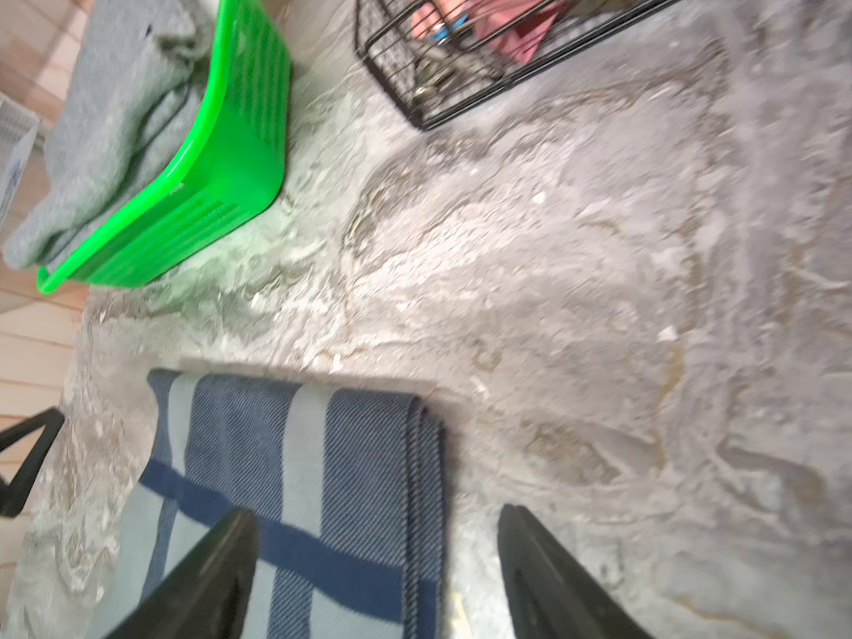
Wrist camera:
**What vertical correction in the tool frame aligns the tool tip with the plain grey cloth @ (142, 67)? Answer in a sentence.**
For the arm to point straight at the plain grey cloth @ (142, 67), its up/down shift in the gripper's own frame is 122 mm up.

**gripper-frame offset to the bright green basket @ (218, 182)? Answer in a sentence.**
Go 138 mm to the left, 47 mm up and 252 mm forward.

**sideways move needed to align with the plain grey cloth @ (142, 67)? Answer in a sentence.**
Seen from the wrist camera, the plain grey cloth @ (142, 67) is offset from the fingertips by 178 mm to the left.

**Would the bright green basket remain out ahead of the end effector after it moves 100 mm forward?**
yes

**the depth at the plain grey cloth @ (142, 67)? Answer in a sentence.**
The plain grey cloth @ (142, 67) is at a depth of 265 mm.

